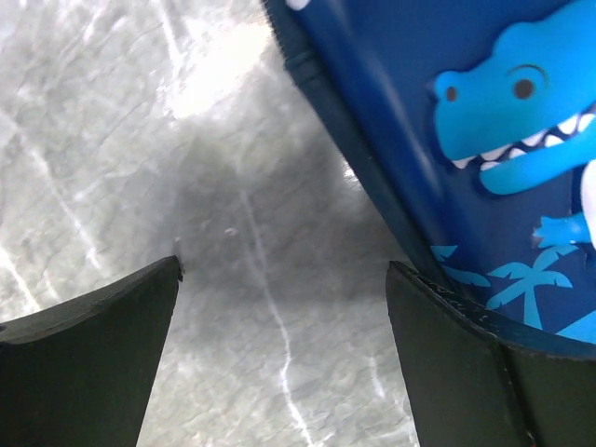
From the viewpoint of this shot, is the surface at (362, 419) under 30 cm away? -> yes
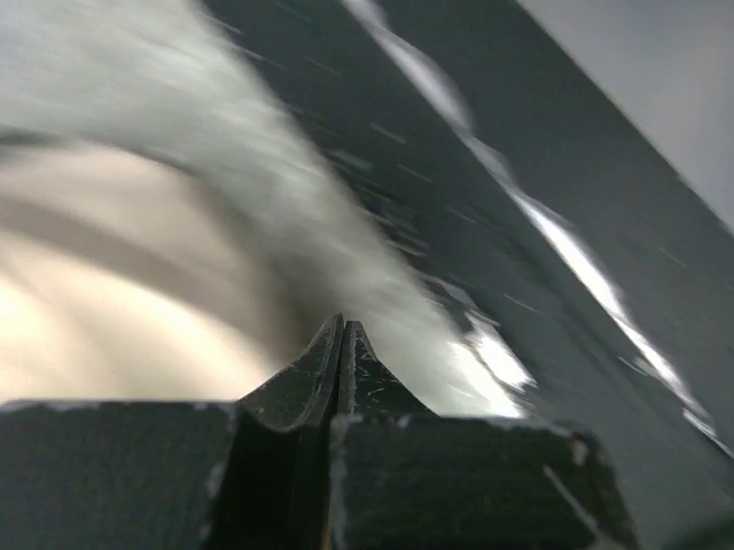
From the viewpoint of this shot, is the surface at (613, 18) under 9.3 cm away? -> no
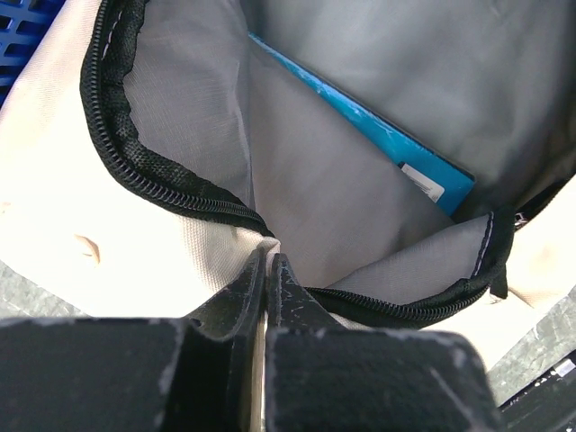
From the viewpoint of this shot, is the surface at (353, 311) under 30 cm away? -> yes
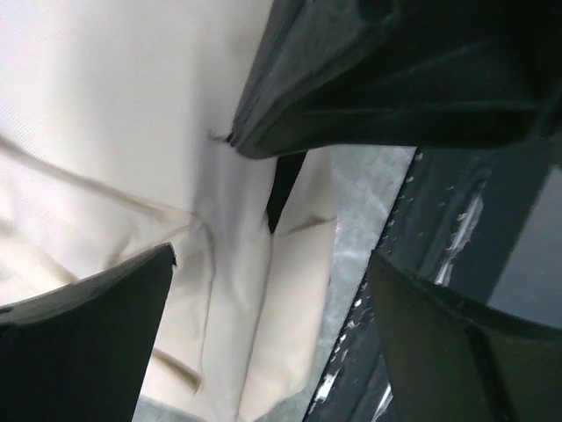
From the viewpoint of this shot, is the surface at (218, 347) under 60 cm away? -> yes
